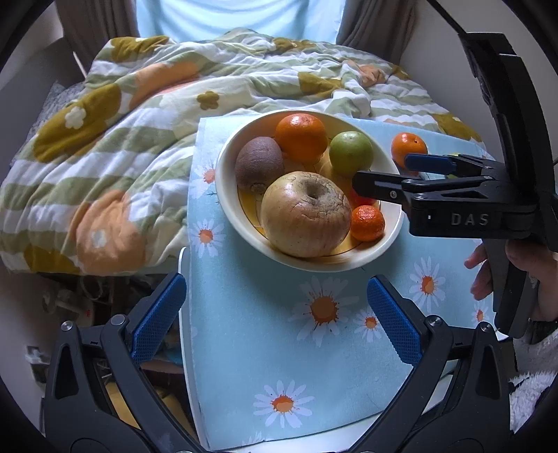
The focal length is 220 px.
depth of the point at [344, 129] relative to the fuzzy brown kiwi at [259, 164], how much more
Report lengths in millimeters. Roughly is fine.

58 mm.

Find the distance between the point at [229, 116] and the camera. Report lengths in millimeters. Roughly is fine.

289 mm.

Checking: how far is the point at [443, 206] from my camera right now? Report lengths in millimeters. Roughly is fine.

88 mm.

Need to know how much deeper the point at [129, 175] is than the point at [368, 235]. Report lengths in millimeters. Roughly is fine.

259 mm.

